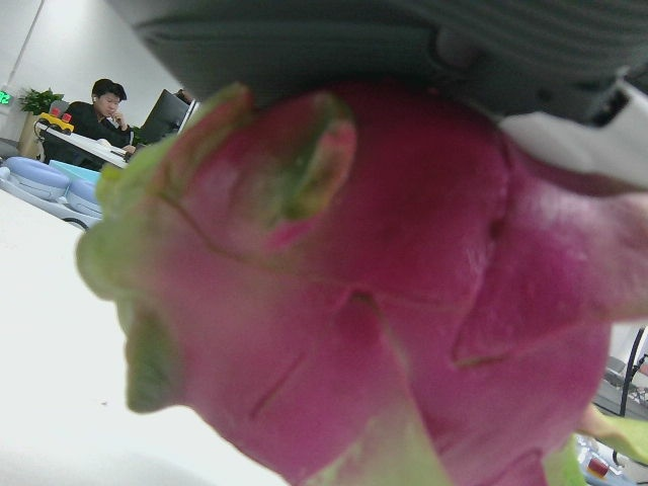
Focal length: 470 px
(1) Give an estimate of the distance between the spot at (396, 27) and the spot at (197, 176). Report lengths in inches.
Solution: Approximately 1.7 in.
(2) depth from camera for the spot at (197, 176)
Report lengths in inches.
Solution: Approximately 3.4 in.
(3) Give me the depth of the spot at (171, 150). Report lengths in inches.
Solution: Approximately 3.5 in.
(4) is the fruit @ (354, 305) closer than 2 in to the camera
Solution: Nope.
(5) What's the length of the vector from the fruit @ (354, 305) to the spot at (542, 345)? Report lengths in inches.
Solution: Approximately 1.4 in.
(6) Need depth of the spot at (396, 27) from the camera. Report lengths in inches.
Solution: Approximately 2.9 in.
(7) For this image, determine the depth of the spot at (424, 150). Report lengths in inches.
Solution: Approximately 3.3 in.
